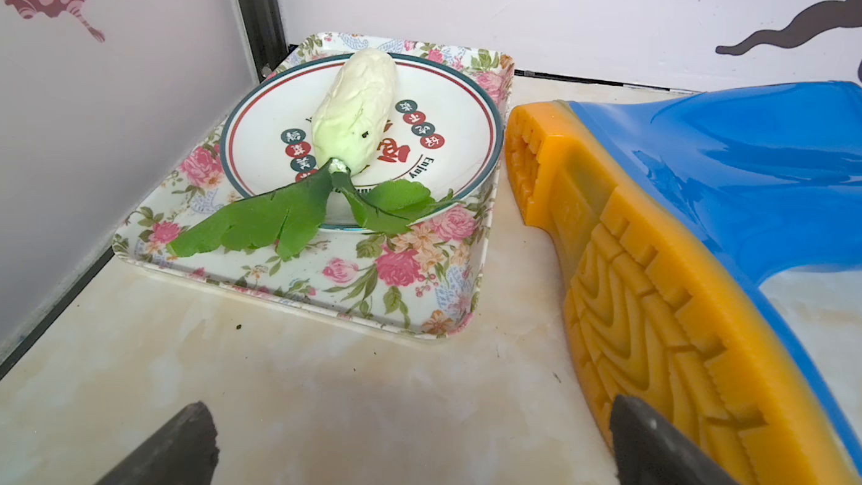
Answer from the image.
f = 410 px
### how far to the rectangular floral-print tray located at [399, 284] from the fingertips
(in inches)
About 5.2 inches straight-line.

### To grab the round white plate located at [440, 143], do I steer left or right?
Right, no doubt.

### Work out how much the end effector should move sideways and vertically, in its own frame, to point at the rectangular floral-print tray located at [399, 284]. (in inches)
Move 0.1 inches left and 2.2 inches down.

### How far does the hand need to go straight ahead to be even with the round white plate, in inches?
Looks like 8.9 inches.

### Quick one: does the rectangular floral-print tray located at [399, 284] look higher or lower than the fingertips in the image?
The rectangular floral-print tray located at [399, 284] is higher in the image.

